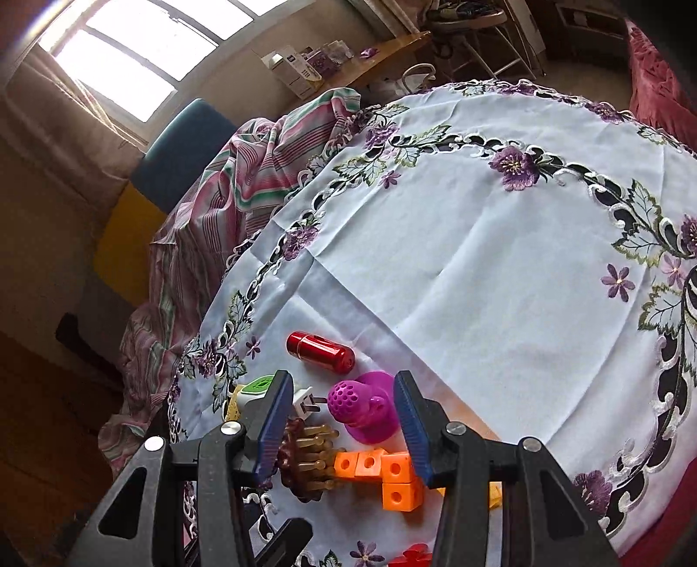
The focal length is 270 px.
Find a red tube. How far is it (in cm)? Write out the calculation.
Position in the image: (320, 351)
Edge pixels: (316, 363), (325, 338)
Size in pixels = sqrt((325 - 316)^2 + (363 - 338)^2) = 27 px
True size ≈ 2.3 cm
Depth = focal length * true size / size in pixels = 270 * 2.3 / 27 = 23.0 cm
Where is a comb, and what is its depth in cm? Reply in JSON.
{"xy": [307, 458], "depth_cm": 15.7}
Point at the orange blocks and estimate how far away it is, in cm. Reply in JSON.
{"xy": [384, 473], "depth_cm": 14.3}
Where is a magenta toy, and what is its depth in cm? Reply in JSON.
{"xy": [364, 408], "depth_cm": 16.5}
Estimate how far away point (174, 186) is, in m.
0.691
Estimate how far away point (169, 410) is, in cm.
41.5
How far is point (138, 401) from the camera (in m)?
0.645
